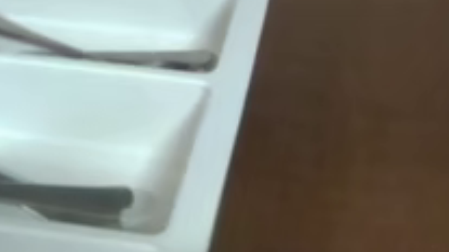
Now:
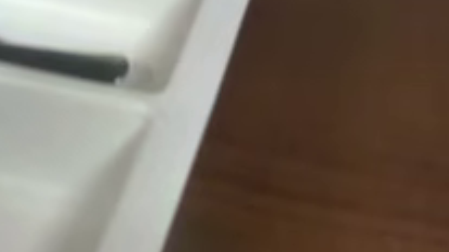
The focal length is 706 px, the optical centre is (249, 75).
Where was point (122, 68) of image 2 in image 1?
[127, 198]
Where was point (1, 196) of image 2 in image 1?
out of view
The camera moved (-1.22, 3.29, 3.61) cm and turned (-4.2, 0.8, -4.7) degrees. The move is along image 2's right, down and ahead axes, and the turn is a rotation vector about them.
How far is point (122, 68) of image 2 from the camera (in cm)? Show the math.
Match in image 1: (127, 198)
Lens distortion: small
Without the rotation = (127, 198) rotated by (4.2, -0.8, 4.7) degrees = (111, 135)
Disparity in y = 135 - 68 = 67 px
Pixels from centre = 135 - 75 = 60 px
Depth = (focal length * move down - pixels from centre * move ahead) / disparity = (706 * 3.29 - 60 * 3.61) / 67 = (2322.74 - 216.6) / 67 = 2106.14 / 67 = 31.4 cm
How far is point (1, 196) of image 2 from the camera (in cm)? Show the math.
Match in image 1: out of view, so can't triangulate
Depth ≈ 27.0 cm
